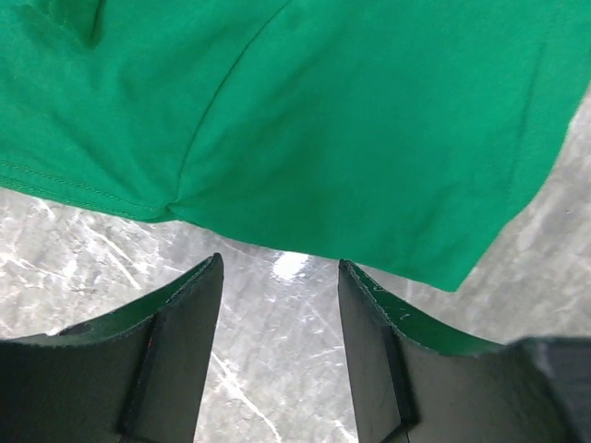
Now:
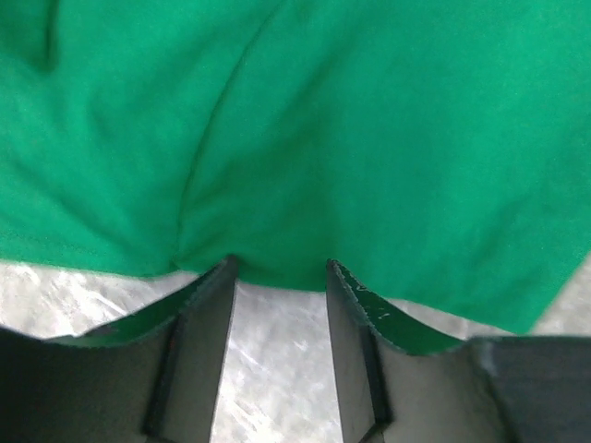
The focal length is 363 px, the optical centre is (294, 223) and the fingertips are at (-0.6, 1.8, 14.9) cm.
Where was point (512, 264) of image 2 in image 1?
[444, 235]
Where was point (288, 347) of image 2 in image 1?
[260, 298]
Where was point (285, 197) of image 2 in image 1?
[268, 165]
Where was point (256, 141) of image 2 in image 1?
[248, 117]
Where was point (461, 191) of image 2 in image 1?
[408, 175]
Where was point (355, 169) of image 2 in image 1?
[324, 148]
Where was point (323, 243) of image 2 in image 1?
[296, 207]
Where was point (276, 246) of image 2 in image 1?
[257, 206]
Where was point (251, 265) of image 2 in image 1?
[235, 221]
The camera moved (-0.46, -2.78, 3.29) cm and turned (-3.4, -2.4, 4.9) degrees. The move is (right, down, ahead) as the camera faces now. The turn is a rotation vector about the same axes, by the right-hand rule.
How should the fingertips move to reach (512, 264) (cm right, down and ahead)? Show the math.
In image 1: (444, 235)
Lens distortion: small
With the camera's turn undone = (444, 235) rotated by (3.4, 2.4, -4.9) degrees = (462, 200)
Parallax in y = 200 - 264 = -64 px
Pixels from centre = 200 - 223 = -23 px
Depth = (focal length * move down - pixels from centre * move ahead) / parallax = (363 * (-2.78) - (-23) * 3.29) / (-64) = (-1009.14 - (-75.67)) / (-64) = -933.47 / (-64) = 14.6 cm
Right of the camera = (x - centre x) * depth / focal length = (512 - 294) * 14.6 / 363 = 8.8 cm
Down from the camera = (y - centre y) * depth / focal length = (264 - 223) * 14.6 / 363 = 1.6 cm
Offset = (right, down, depth) - fingertips = (8.8, 1.6, 14.6) - (-0.6, 1.8, 14.9) = (9.4, -0.2, -0.3) cm
Between the fingers? no
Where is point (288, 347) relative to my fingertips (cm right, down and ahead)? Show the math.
In image 1: (260, 298)
Lens distortion: small
With the camera's turn undone = (260, 298) rotated by (3.4, 2.4, -4.9) degrees = (281, 278)
Parallax in y = 278 - 347 = -69 px
Pixels from centre = 278 - 223 = 55 px
Depth = (focal length * move down - pixels from centre * move ahead) / parallax = (363 * (-2.78) - 55 * 3.29) / (-69) = (-1009.14 - 180.95) / (-69) = -1190.09 / (-69) = 17.2 cm
Right of the camera = (x - centre x) * depth / focal length = (288 - 294) * 17.2 / 363 = -0.3 cm
Down from the camera = (y - centre y) * depth / focal length = (347 - 223) * 17.2 / 363 = 5.9 cm
Offset = (right, down, depth) - fingertips = (-0.3, 5.9, 17.2) - (-0.6, 1.8, 14.9) = (0.3, 4.1, 2.3) cm
Between the fingers? no
